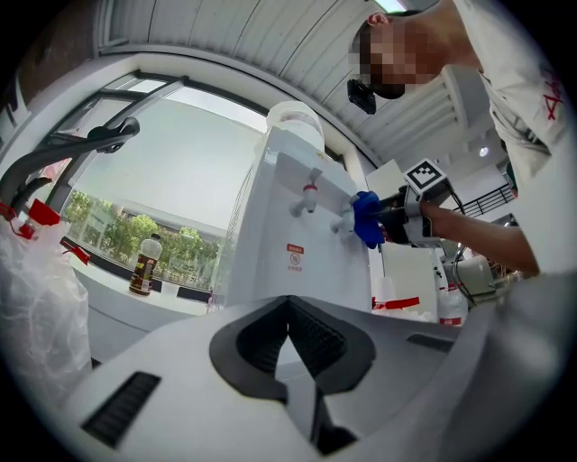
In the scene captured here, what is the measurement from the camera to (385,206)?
0.259 meters

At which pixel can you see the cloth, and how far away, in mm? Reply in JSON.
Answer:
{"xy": [365, 217], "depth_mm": 296}

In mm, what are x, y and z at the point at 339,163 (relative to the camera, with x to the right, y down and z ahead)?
(827, -1085, 2021)

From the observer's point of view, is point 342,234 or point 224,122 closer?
point 342,234

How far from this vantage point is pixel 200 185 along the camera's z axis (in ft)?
2.719

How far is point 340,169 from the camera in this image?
34.9 cm

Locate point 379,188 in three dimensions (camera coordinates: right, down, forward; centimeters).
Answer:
(100.4, -46.7, 131.8)

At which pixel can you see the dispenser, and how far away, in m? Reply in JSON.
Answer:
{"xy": [302, 234], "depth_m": 0.245}

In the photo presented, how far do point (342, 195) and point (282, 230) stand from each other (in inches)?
7.47

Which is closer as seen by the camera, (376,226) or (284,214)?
(284,214)

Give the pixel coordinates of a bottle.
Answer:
[144, 266]

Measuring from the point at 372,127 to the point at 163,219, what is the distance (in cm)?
292.9

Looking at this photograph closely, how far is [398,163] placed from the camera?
2220 mm

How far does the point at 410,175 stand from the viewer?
8.01 inches

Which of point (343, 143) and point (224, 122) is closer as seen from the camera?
point (224, 122)

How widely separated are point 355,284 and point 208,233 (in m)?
0.829

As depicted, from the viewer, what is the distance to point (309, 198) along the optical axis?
0.707ft

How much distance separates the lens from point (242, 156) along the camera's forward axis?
1083mm

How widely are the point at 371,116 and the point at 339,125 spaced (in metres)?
0.618

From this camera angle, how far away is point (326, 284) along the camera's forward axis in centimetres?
23.7
